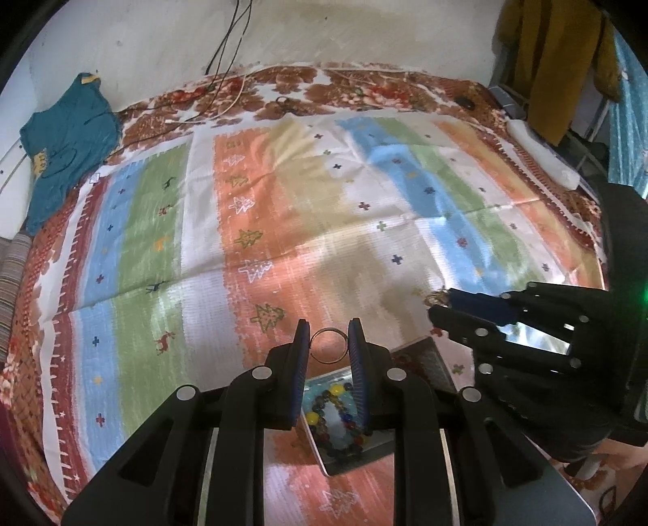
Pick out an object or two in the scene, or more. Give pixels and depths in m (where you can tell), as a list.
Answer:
- striped cloth [364, 195]: 0.405 m
- bead tins [348, 420]: 0.222 m
- plain ring [328, 344]

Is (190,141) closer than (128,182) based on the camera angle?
No

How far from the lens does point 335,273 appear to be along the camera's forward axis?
32.7 cm

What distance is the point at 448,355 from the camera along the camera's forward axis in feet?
0.866

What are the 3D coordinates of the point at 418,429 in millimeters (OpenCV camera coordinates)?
(24, 43, 53)

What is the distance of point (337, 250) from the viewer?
342mm

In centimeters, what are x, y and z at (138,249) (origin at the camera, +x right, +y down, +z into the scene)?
(-29.9, -2.9, 30.8)

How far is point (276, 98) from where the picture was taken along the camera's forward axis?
0.607 m

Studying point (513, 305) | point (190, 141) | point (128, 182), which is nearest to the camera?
point (513, 305)

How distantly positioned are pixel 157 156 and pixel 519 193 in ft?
3.038

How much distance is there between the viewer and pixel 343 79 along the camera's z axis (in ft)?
2.231

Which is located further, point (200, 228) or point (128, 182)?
point (128, 182)

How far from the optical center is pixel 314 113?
588mm

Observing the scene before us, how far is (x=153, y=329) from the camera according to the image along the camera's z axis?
249 mm

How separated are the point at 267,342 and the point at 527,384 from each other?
0.815 feet

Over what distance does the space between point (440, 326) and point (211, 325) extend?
0.242 meters

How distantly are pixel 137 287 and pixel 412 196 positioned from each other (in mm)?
471

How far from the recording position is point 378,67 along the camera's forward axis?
736mm
